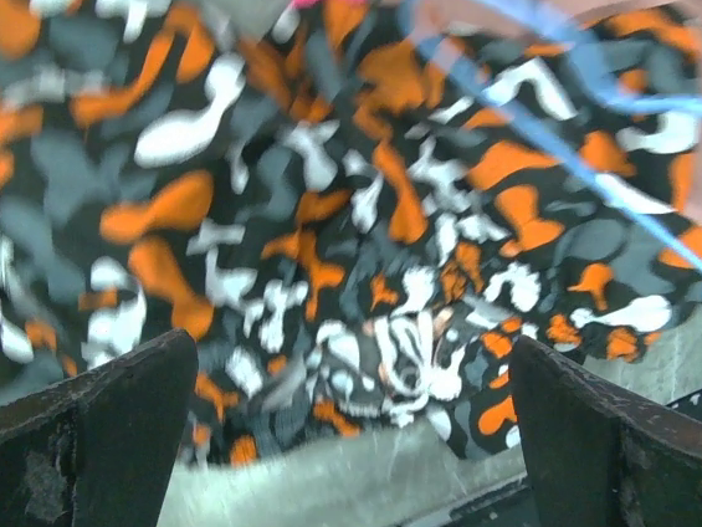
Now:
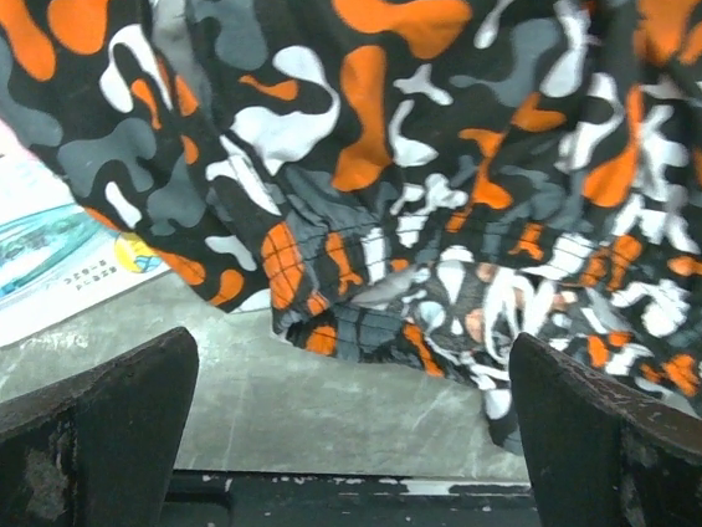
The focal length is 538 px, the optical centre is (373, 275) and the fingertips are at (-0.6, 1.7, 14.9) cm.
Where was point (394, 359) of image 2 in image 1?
[309, 440]
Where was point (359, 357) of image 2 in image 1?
[281, 451]
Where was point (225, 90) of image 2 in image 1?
[72, 318]
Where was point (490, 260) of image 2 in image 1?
[360, 320]
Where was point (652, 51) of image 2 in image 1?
[389, 111]
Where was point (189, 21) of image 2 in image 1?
[25, 288]
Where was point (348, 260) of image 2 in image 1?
[219, 389]
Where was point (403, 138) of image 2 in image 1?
[224, 276]
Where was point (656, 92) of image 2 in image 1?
[417, 133]
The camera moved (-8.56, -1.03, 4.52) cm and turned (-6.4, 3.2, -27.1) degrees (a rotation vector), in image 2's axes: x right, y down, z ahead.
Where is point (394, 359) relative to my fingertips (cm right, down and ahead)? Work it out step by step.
Match in image 1: (309, 440)
Lens distortion: small
Without the rotation = (309, 440) rotated by (6.4, -3.2, 27.1) degrees = (227, 327)
Shift in x = 227 - 394 = -167 px
Pixels from centre = 227 - 373 = -146 px
Depth = (focal length * move right - pixels from centre * move ahead) / shift = (538 * (-8.56) - (-146) * 4.52) / (-167) = (-4605.28 - (-659.92)) / (-167) = -3945.36 / (-167) = 23.6 cm
Right of the camera = (x - centre x) * depth / focal length = (394 - 373) * 23.6 / 538 = 0.9 cm
Down from the camera = (y - centre y) * depth / focal length = (359 - 275) * 23.6 / 538 = 3.7 cm
From the fingertips = (right, down, depth) - fingertips = (0.9, 3.7, 23.6) - (-0.6, 1.7, 14.9) = (1.5, 2.0, 8.7) cm
If I closed now, would that point be between the fingertips? no
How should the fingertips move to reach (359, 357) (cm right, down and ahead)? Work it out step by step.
Match in image 1: (281, 451)
Lens distortion: small
Without the rotation = (281, 451) rotated by (6.4, -3.2, 27.1) degrees = (197, 324)
Shift in x = 197 - 359 = -162 px
Pixels from centre = 197 - 373 = -176 px
Depth = (focal length * move right - pixels from centre * move ahead) / shift = (538 * (-8.56) - (-176) * 4.52) / (-162) = (-4605.28 - (-795.52)) / (-162) = -3809.76 / (-162) = 23.5 cm
Right of the camera = (x - centre x) * depth / focal length = (359 - 373) * 23.5 / 538 = -0.6 cm
Down from the camera = (y - centre y) * depth / focal length = (357 - 275) * 23.5 / 538 = 3.6 cm
From the fingertips = (right, down, depth) - fingertips = (-0.6, 3.6, 23.5) - (-0.6, 1.7, 14.9) = (0.0, 1.9, 8.6) cm
If I closed now, would that point be between the fingertips? no
